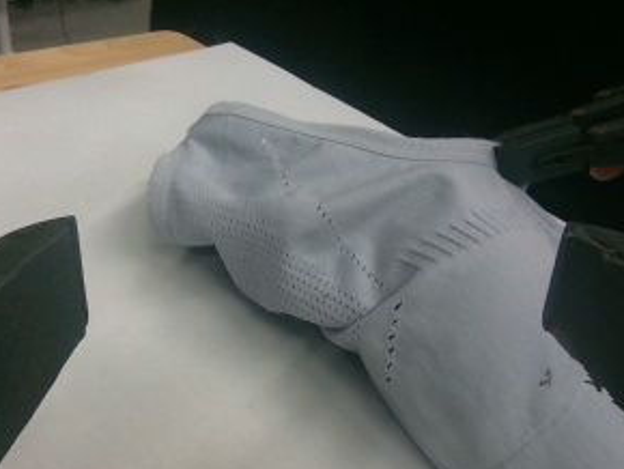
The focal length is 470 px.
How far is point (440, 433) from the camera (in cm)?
20.3
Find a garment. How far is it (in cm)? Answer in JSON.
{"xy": [379, 239], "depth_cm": 22.6}
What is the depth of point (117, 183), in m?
0.320
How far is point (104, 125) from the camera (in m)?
0.369
